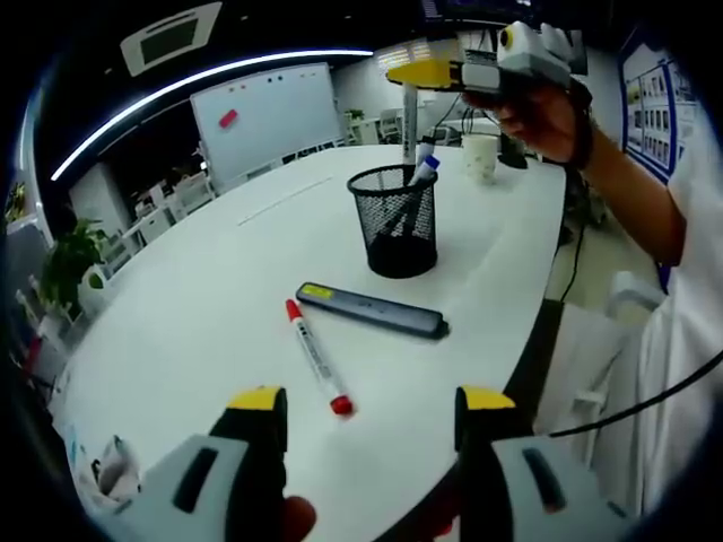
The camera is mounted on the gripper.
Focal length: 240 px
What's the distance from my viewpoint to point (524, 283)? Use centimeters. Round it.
20 cm
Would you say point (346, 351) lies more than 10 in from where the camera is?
No
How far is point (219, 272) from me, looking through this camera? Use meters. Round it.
0.34 m
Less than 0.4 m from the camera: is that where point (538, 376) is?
Yes
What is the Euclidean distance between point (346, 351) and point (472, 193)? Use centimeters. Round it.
36 cm
